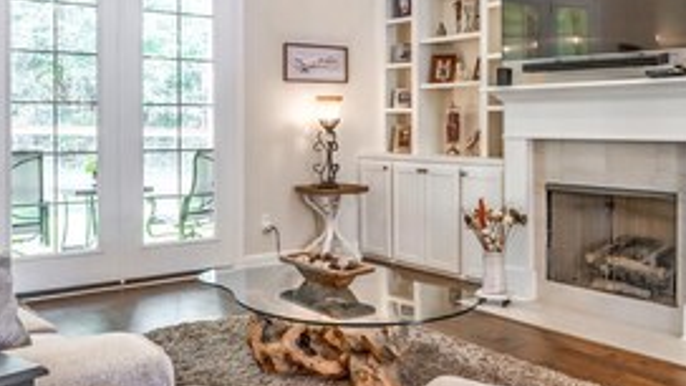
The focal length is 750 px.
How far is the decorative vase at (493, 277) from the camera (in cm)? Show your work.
Edge pixels: (493, 251), (493, 302)
Physical size: about 30.8 cm
Size in the image = 302 - 251 = 51 px
Distance from the camera = focal length * physical size / size in the image = 750 * 30.8 / 51 = 452.9 cm
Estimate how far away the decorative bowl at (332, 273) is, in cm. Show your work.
Edge pixels: (280, 261), (375, 269)
Physical size: about 38.5 cm
Size in the image = sqrt((375 - 280)^2 + (269 - 261)^2) = 95 px
Distance from the camera = focal length * physical size / size in the image = 750 * 38.5 / 95 = 303.9 cm
